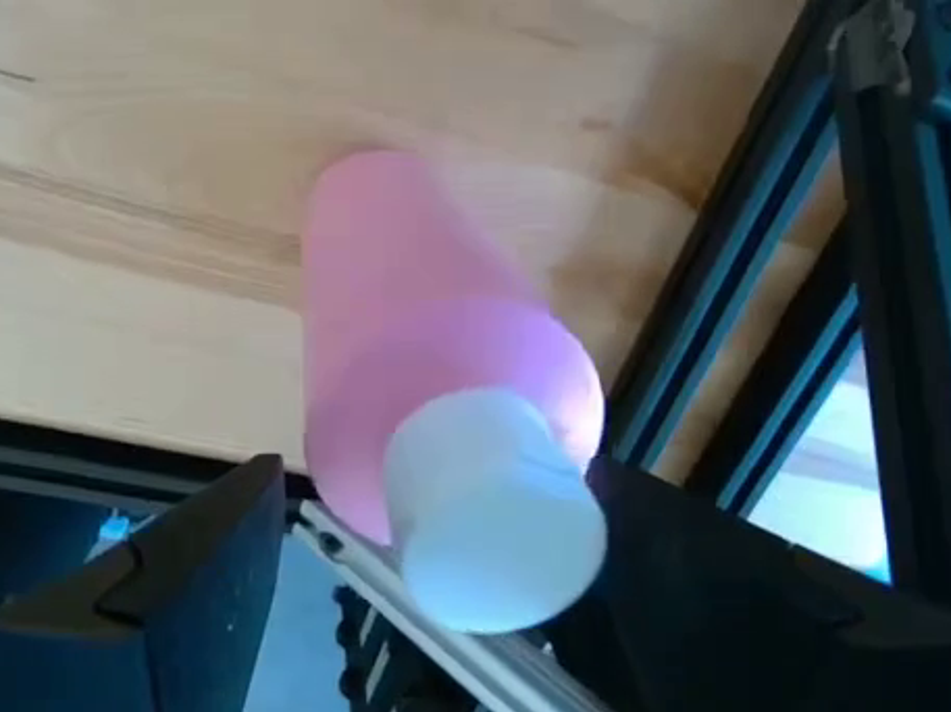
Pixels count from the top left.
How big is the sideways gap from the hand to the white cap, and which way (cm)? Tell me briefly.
From here, 0.4 cm right.
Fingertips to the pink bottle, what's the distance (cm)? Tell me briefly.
1.9 cm away.
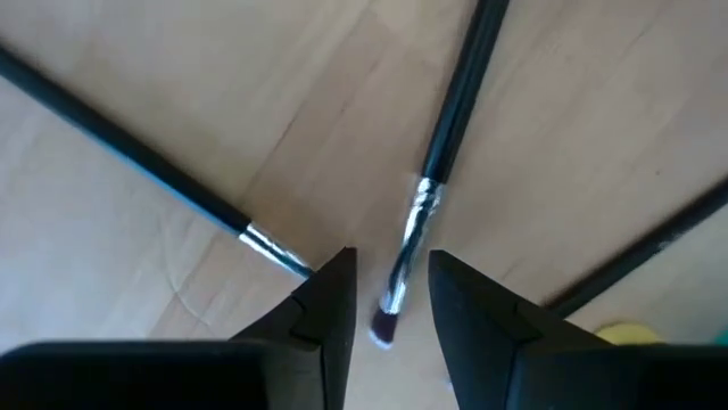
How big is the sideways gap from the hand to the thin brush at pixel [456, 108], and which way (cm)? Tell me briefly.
From here, 1.5 cm right.
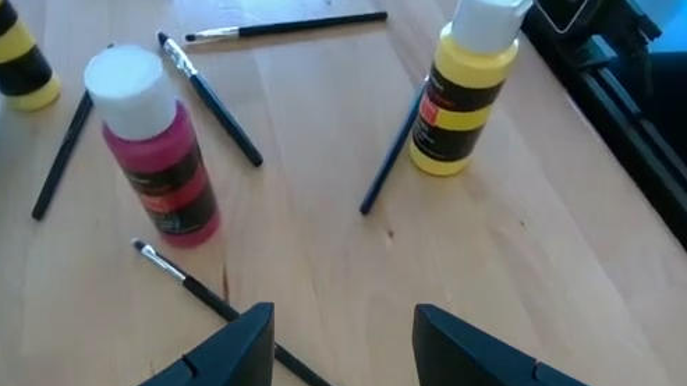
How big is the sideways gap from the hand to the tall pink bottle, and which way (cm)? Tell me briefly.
From here, 6.6 cm left.
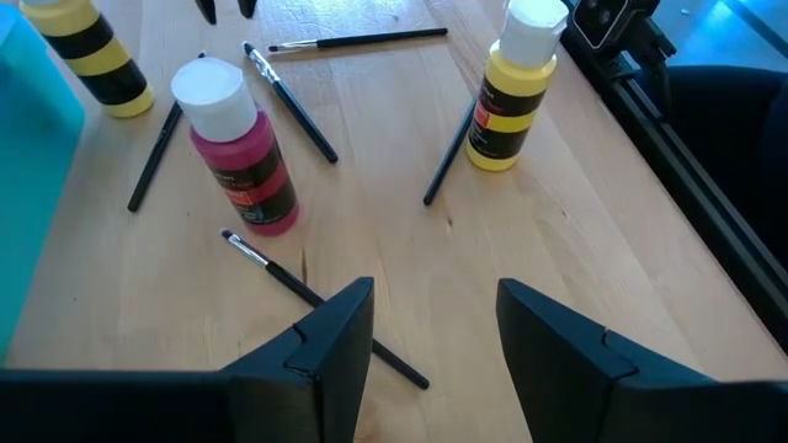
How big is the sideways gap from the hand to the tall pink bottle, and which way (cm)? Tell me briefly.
From here, 7.8 cm left.
